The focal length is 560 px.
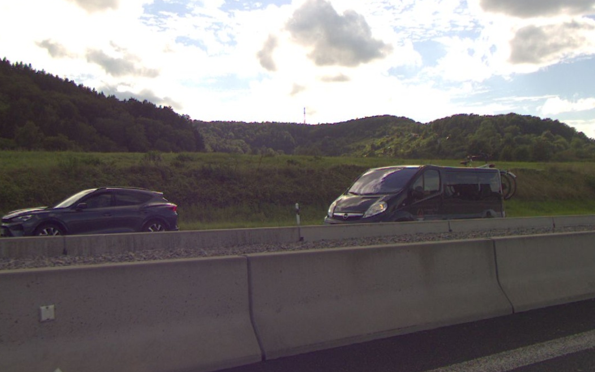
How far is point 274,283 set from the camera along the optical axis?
16.2 ft

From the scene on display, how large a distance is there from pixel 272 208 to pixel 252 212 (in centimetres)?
158

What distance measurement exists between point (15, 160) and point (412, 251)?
930 inches

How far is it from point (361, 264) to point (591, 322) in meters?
2.61

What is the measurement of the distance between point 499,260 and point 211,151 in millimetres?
30032

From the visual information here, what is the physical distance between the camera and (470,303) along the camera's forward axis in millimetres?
6419

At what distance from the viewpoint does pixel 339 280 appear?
5.39 m

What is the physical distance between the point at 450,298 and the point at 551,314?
1229 mm

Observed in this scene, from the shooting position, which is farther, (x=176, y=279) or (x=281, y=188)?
(x=281, y=188)

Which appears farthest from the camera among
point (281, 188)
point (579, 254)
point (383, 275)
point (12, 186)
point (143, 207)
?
point (281, 188)

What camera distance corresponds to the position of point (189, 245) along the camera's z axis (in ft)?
21.8

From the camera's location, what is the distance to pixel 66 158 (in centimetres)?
2639

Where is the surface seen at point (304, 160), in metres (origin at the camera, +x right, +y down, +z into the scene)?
(0.32, -1.59, 36.30)

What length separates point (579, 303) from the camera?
7259 millimetres

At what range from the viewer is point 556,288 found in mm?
7553

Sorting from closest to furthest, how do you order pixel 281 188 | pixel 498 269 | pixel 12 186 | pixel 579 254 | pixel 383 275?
pixel 383 275, pixel 498 269, pixel 579 254, pixel 12 186, pixel 281 188

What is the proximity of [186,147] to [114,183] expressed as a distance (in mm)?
11829

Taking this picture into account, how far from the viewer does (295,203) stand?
25.3 m

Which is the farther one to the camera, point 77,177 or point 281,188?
point 281,188

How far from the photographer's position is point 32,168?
2361cm

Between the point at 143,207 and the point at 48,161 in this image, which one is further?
the point at 48,161

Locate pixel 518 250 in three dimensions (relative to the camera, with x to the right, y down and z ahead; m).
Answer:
(2.66, 0.76, 7.35)

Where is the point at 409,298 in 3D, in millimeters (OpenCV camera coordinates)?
(1099, 1095, 5900)
